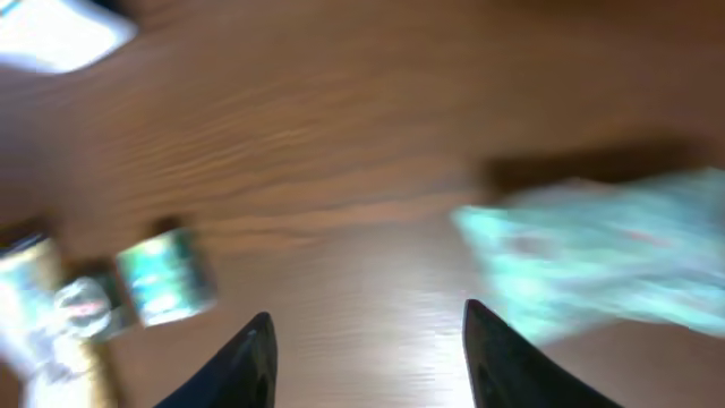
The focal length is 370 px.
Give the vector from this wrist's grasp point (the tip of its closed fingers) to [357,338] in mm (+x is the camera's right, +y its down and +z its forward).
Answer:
(-1, 75, 203)

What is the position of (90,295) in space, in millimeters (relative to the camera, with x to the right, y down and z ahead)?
(-265, 91, 359)

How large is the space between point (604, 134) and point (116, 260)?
1.429ft

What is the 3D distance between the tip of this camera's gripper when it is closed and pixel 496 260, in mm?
135

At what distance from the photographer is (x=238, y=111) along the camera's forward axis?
0.964 feet

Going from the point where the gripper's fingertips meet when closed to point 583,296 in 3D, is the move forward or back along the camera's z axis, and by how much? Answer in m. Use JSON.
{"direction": "forward", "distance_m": 0.093}

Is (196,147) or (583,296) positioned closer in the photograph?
(583,296)

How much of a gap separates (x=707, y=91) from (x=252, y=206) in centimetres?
30.6

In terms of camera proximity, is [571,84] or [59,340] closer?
[571,84]

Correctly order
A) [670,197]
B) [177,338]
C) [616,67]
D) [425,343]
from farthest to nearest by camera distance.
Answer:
[177,338] > [425,343] > [616,67] > [670,197]

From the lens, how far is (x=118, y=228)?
36.3 centimetres

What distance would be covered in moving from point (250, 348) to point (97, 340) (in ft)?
1.414

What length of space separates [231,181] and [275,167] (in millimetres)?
45

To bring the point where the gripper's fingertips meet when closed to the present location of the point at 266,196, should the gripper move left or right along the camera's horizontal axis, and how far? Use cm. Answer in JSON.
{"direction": "left", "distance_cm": 7.5}

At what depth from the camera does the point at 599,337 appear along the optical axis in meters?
0.239

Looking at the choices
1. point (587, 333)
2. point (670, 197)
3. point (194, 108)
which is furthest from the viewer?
point (194, 108)

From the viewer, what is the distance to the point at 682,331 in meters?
0.223

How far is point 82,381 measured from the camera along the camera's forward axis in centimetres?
37.8

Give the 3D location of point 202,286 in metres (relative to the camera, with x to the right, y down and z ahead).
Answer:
(-0.141, 0.075, 0.329)

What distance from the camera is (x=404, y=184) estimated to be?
0.859 feet

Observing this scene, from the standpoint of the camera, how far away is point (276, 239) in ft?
1.001

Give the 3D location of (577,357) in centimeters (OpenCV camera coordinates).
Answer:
(14.7, 10.4, 24.5)

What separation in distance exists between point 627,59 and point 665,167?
0.216 feet

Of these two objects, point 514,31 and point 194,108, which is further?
point 194,108

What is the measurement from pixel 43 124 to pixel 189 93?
0.622 feet

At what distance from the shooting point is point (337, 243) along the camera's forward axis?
28.8 cm

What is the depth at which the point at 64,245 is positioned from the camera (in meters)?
0.394
